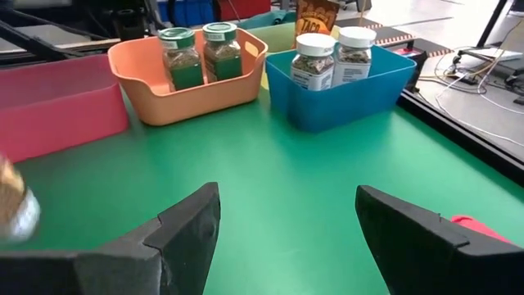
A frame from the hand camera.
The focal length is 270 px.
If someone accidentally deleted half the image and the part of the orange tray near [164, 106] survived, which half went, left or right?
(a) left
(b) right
(b)
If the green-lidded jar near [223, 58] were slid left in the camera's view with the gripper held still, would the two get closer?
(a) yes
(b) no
(b)
